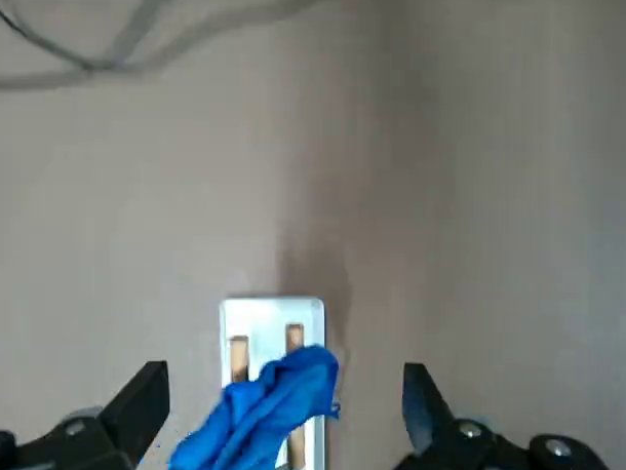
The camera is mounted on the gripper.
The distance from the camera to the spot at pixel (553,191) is 42 cm.
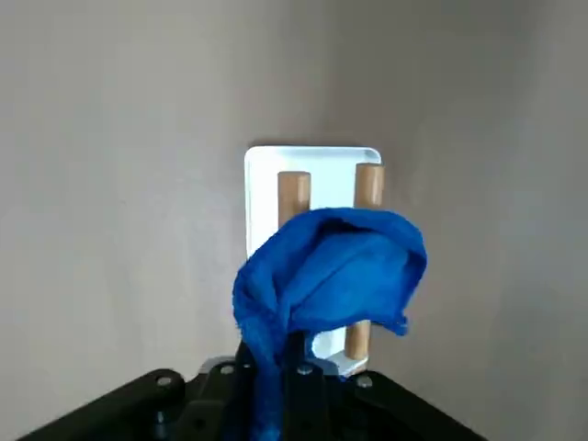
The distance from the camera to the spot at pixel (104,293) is 32 cm.
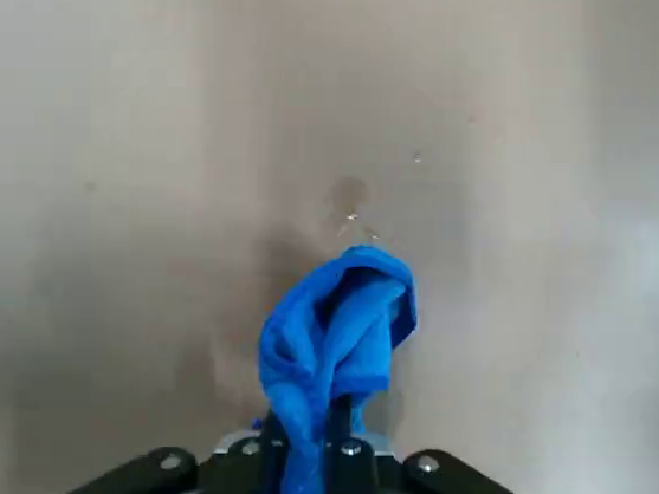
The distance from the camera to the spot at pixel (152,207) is 20 cm.
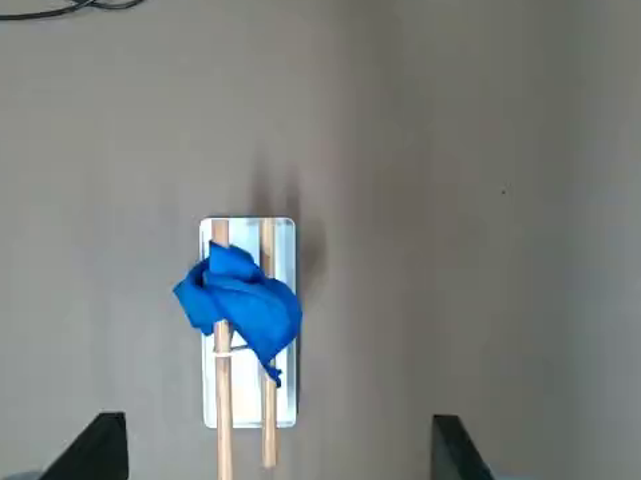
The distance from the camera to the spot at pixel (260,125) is 59 cm.
